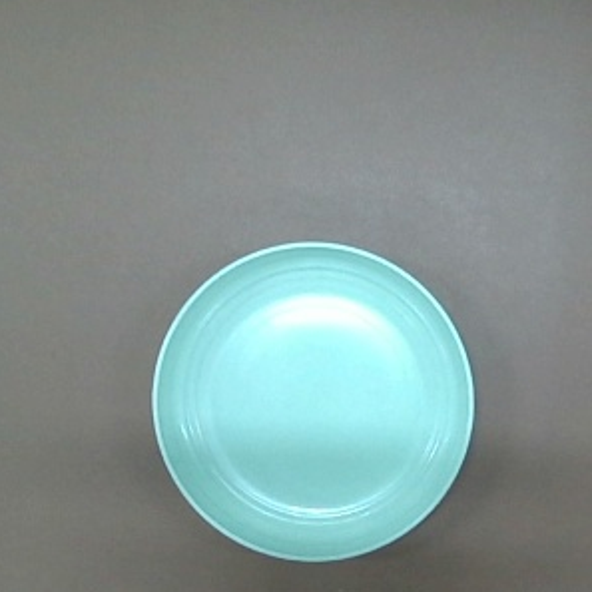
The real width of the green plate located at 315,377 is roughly 19.7 centimetres.
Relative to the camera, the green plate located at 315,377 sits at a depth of 49.5 centimetres.
